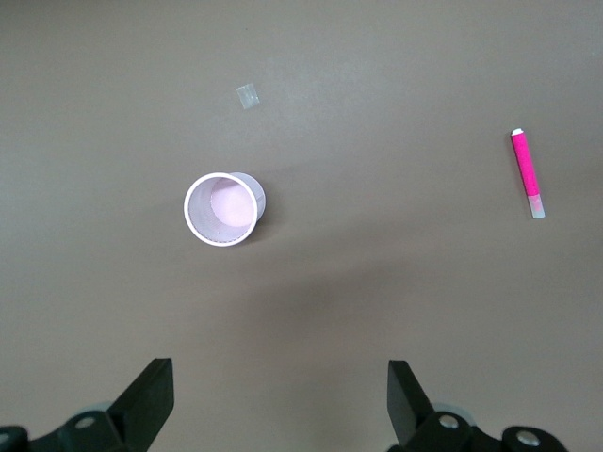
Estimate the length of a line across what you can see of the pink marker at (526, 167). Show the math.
Real size ≈ 13.0 cm
Endpoints: (516, 129), (540, 218)
Size in pixels = √((540 - 516)² + (218 - 129)²) = 92 px
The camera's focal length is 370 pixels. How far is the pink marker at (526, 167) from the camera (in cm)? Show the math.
Depth = focal length · real size / size in pixels = 370 · 13.0 / 92 = 52.3 cm
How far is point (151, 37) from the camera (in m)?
0.478
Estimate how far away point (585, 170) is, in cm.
49.5
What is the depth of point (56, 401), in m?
0.612
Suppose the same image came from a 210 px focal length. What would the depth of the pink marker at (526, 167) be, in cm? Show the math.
Depth = focal length · real size / size in pixels = 210 · 13.0 / 92 = 29.7 cm
